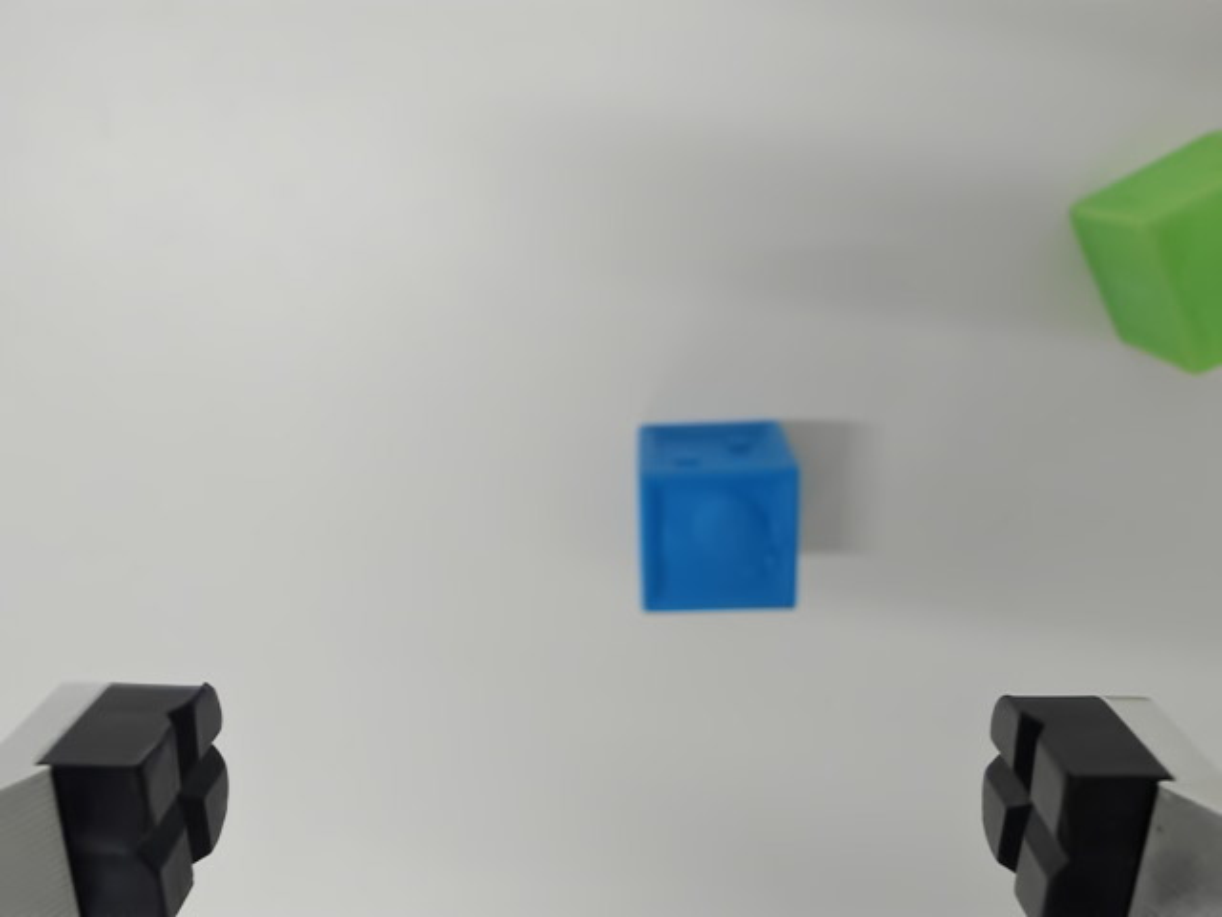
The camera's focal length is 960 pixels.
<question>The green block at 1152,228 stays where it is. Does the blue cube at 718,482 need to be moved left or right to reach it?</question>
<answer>right</answer>
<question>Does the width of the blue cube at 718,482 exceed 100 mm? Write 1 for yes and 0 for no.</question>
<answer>0</answer>
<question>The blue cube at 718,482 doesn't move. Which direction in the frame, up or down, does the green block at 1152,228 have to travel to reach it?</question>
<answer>down</answer>
